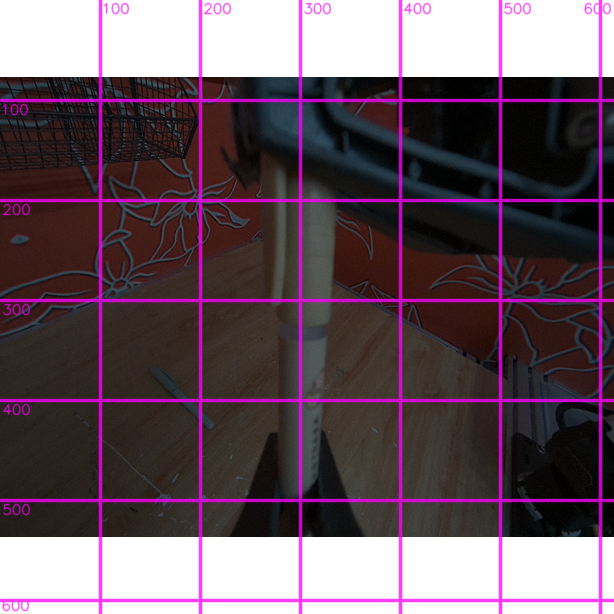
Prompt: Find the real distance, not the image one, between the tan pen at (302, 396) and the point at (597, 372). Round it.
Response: Roughly 30 inches.

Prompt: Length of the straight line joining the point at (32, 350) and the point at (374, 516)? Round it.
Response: Roughly 22 inches.

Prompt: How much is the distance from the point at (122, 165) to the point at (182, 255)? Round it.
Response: Roughly 9 inches.

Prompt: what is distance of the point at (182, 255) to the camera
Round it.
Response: Roughly 25 inches.

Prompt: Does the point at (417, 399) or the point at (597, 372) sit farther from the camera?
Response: The point at (597, 372).

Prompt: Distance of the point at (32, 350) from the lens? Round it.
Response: Roughly 15 inches.

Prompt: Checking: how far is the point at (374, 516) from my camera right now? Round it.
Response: Roughly 13 inches.

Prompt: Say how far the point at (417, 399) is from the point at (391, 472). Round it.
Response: Roughly 6 inches.

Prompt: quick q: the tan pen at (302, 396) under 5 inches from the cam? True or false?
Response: True.

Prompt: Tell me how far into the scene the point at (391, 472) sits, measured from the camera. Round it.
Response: Roughly 15 inches.

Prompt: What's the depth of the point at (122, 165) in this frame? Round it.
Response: Roughly 17 inches.

